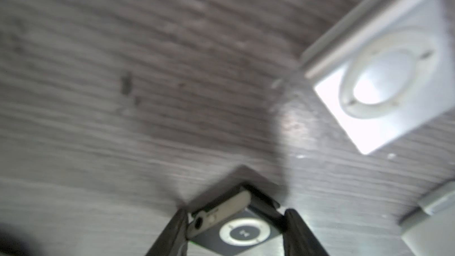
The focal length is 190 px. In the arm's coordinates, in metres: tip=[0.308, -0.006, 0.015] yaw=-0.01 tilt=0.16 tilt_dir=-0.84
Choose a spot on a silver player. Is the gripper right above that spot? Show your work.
Silver player: at (386, 70)
Spot straight below the gripper: (232, 222)
Error right in the picture ≈ 0.036 m
Error up in the picture ≈ 0.078 m
Picture right, in the arm's axes = (cos(yaw), sin(yaw)) = (cos(-0.01), sin(-0.01)) = (1.000, -0.010)
Picture up, in the arm's axes = (-sin(yaw), cos(yaw)) = (0.010, 1.000)
Move = error right × picture right + error up × picture up = 0.036 × (1.000, -0.010) + 0.078 × (0.010, 1.000) = (0.037, 0.078) m
New position = tip + move = (0.308, -0.006) + (0.037, 0.078) = (0.345, 0.072) m
Length of the move = √(0.037² + 0.078²) = 0.086 m
Lined up (within 0.02 m)? 0.086 ≥ 0.02, so no
